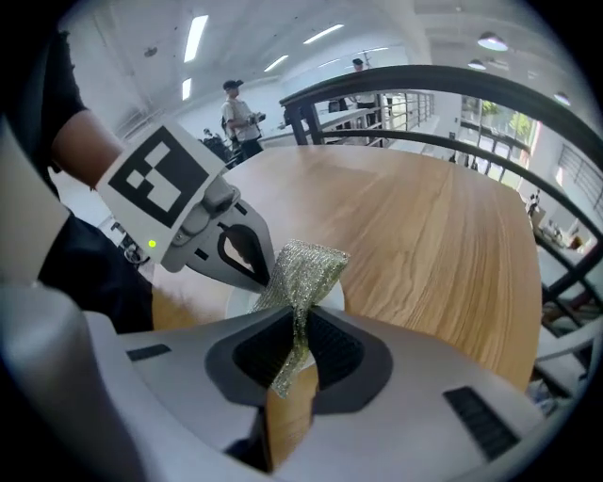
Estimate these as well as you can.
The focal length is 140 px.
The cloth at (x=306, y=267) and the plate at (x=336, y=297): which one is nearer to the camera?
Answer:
The cloth is nearer.
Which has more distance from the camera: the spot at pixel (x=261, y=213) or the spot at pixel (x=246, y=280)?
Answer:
Probably the spot at pixel (x=261, y=213).
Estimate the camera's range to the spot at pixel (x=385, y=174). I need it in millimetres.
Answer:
About 304 mm.
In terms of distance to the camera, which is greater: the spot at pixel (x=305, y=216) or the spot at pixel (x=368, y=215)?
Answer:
The farther one is the spot at pixel (x=305, y=216).
